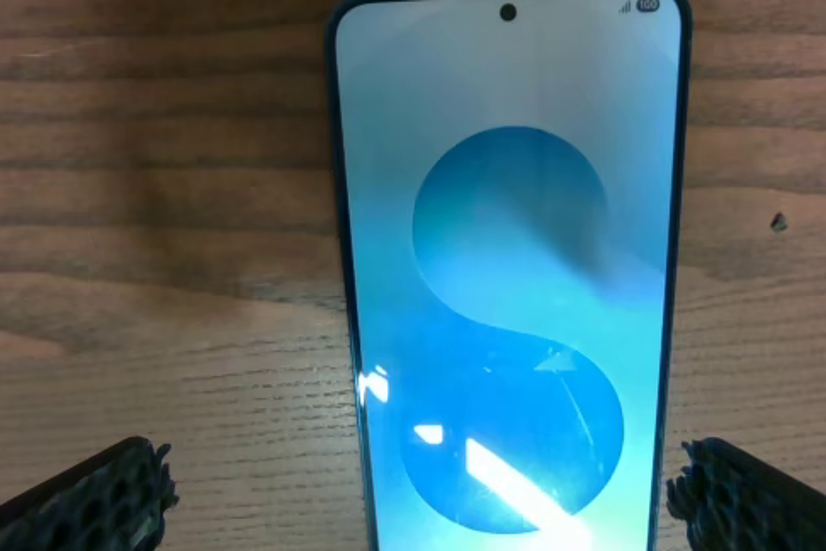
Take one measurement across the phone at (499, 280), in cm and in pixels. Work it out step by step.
Physical size ≈ 7.6 cm
Opposite edges: (345, 280), (673, 280)
Size in pixels = 673 − 345 = 328 px
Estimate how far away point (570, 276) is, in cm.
12.6
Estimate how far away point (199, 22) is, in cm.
11.7
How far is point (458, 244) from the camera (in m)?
0.12
